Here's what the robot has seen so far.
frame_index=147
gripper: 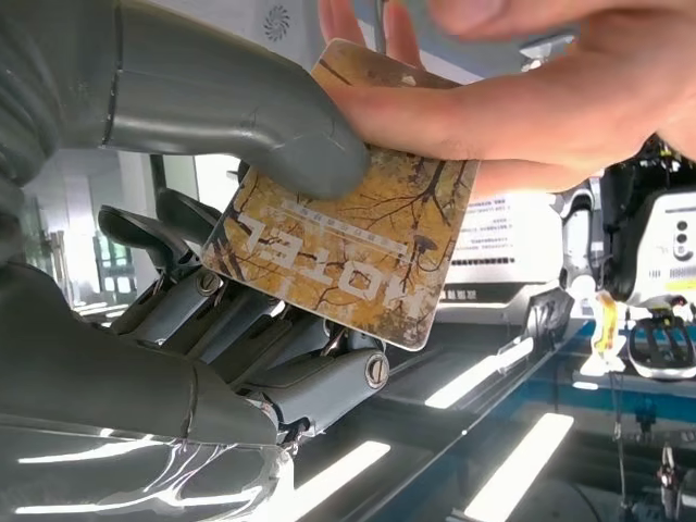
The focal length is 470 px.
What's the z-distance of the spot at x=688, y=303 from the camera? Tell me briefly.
About 1.60 m from the camera.
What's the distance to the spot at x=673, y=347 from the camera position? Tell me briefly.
I'd estimate 1.64 m.
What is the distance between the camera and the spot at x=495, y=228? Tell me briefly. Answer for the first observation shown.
6.68 m from the camera.
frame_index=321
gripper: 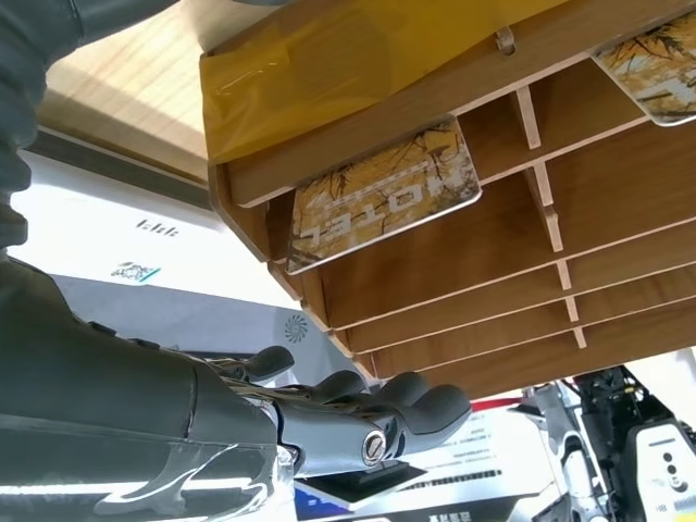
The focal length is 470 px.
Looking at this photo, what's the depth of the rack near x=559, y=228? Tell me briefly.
0.18 m.
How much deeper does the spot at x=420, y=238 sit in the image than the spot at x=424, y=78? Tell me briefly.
Looks like 0.07 m.
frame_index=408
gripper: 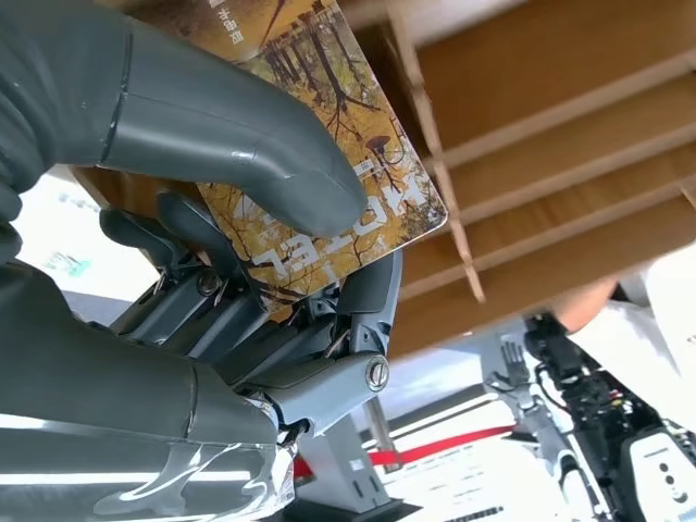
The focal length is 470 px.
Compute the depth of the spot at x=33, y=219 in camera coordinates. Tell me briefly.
That's 0.22 m.
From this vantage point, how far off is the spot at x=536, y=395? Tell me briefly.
1.87 m or so.
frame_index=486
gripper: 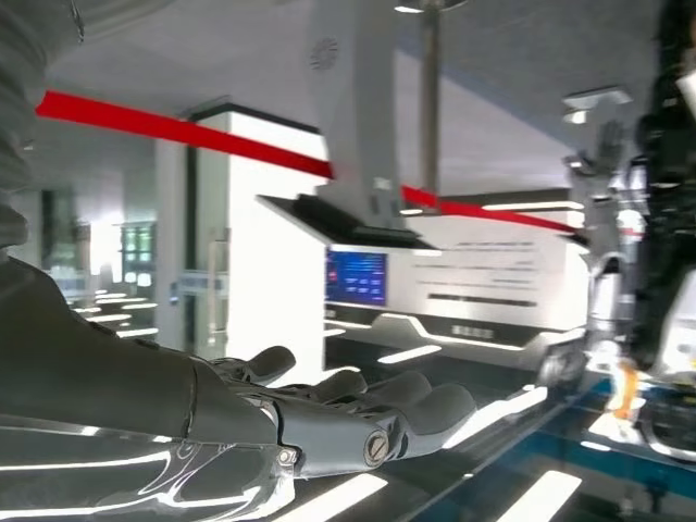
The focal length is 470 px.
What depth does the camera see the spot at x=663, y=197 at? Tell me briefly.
The depth is 1.57 m.
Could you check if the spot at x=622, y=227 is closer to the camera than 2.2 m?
yes
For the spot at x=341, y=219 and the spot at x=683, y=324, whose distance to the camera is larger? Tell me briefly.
The spot at x=683, y=324 is farther.
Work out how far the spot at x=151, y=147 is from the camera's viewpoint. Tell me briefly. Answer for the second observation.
I'd say 0.23 m.
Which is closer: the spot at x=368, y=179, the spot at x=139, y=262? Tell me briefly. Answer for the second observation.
The nearer one is the spot at x=368, y=179.
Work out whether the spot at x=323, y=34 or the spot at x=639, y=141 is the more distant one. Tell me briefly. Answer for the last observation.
The spot at x=639, y=141, it's more distant.
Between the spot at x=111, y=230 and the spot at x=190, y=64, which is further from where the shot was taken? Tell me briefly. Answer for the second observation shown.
Looks like the spot at x=111, y=230.
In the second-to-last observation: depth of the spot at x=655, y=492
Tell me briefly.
1.60 m from the camera.
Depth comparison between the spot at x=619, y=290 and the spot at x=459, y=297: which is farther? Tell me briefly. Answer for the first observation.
the spot at x=459, y=297
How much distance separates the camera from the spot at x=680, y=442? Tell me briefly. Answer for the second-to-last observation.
It's roughly 1.72 m from the lens.
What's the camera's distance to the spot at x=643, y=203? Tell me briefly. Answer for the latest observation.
Approximately 1.62 m.
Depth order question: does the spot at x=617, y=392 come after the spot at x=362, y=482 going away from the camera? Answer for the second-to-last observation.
yes
